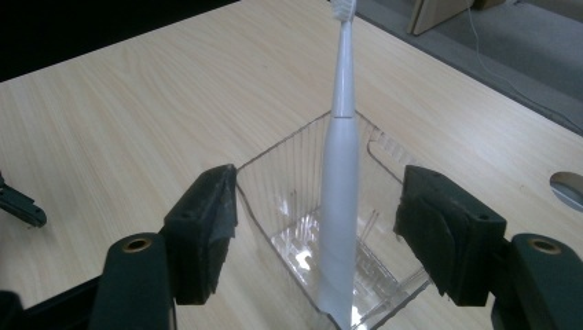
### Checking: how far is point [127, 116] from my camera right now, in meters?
Roughly 0.355 m.

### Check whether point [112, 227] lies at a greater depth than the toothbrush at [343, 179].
Yes.

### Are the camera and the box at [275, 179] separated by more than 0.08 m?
Yes.

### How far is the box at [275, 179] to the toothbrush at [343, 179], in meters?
Roughly 0.048 m.

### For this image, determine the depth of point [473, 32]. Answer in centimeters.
Roughly 162.4 cm.

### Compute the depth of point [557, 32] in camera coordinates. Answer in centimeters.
Roughly 162.6 cm.

